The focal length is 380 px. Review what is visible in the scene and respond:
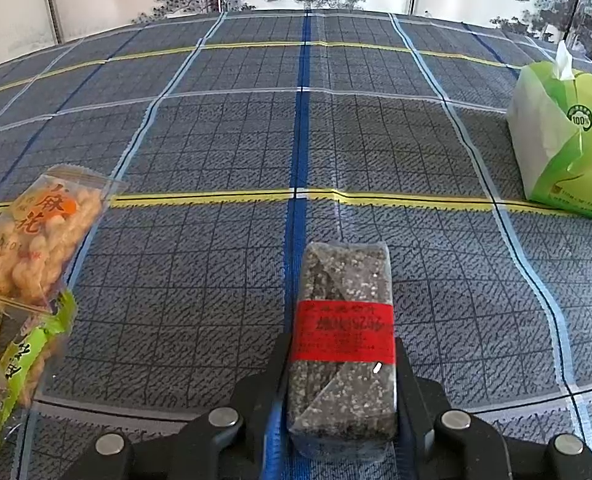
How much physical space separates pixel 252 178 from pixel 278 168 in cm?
1.5

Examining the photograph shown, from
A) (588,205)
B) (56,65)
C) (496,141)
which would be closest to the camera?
(588,205)

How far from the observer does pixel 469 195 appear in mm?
182

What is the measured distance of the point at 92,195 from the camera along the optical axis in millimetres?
163

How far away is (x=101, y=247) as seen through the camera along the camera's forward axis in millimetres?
164

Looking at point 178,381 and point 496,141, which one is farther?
point 496,141

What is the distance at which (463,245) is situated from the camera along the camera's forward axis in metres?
0.160

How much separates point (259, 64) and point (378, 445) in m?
0.292

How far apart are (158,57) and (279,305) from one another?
0.300m

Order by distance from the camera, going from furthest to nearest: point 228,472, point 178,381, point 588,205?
point 588,205
point 178,381
point 228,472

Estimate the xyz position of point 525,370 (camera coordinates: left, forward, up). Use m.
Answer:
(-0.084, 0.116, -0.049)

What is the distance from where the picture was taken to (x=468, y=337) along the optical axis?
0.128 metres

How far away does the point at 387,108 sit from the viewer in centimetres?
24.0

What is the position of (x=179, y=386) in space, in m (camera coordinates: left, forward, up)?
(0.042, 0.121, -0.051)

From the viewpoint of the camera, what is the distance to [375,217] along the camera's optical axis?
17.2 centimetres

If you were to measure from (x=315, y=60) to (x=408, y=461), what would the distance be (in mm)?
303

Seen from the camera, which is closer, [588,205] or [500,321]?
[500,321]

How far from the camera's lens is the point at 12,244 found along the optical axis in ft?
0.399

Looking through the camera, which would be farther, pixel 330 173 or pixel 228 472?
pixel 330 173

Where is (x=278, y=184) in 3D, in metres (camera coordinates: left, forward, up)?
(0.009, 0.188, 0.028)

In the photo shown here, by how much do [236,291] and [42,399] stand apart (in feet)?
0.307

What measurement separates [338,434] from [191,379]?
6.3 cm

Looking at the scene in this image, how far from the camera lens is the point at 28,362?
11.0 centimetres
